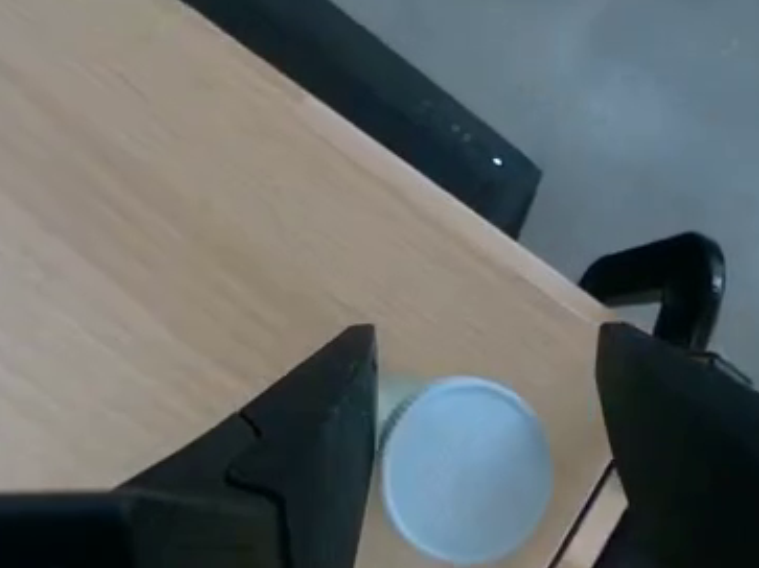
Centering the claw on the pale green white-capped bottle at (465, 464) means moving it 1 centimeter left and 1 centimeter down.
